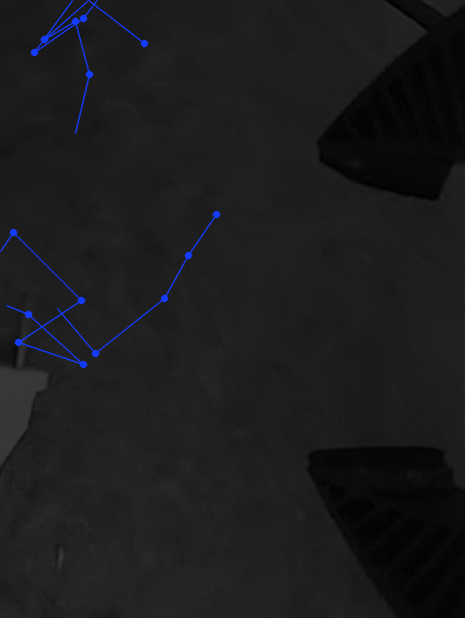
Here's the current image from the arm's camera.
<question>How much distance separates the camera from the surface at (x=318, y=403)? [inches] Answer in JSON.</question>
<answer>{"estimate_in": 8.7}</answer>
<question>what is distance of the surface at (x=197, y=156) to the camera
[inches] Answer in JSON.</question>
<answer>{"estimate_in": 8.3}</answer>
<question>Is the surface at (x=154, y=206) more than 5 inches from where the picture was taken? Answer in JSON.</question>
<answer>{"estimate": true}</answer>
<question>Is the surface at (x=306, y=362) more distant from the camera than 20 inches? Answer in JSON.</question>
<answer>{"estimate": false}</answer>
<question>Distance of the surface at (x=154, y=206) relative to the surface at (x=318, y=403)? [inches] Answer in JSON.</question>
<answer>{"estimate_in": 2.5}</answer>
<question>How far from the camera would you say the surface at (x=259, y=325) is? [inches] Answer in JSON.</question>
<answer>{"estimate_in": 8.5}</answer>
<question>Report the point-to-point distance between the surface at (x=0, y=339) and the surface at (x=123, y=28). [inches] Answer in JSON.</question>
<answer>{"estimate_in": 3.0}</answer>
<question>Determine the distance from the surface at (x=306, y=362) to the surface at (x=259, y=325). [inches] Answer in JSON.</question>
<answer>{"estimate_in": 0.6}</answer>
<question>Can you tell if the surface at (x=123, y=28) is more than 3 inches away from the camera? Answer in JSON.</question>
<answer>{"estimate": true}</answer>
